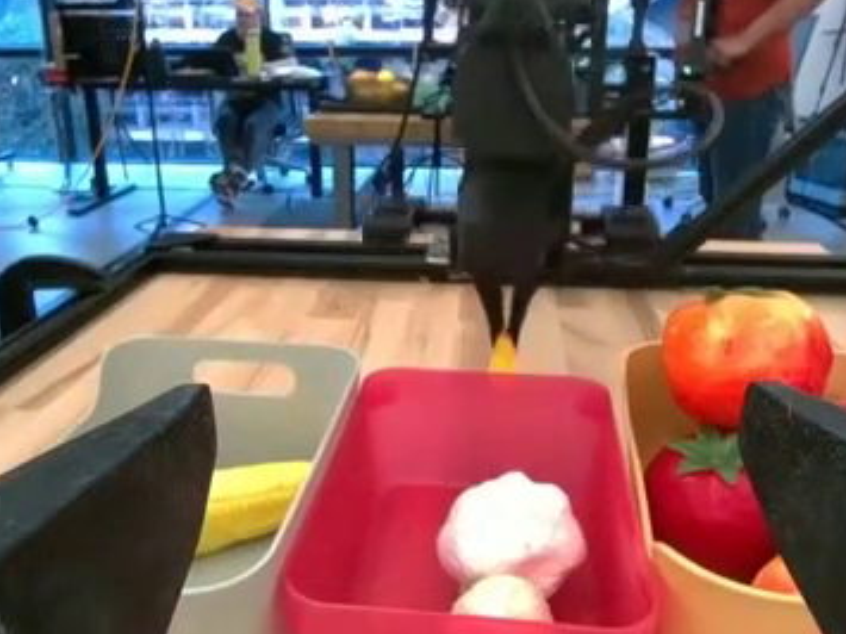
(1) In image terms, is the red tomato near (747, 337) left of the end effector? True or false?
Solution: false
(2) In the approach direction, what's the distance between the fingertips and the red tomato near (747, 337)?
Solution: 213mm
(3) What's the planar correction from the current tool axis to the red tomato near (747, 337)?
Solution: right 137mm, down 79mm
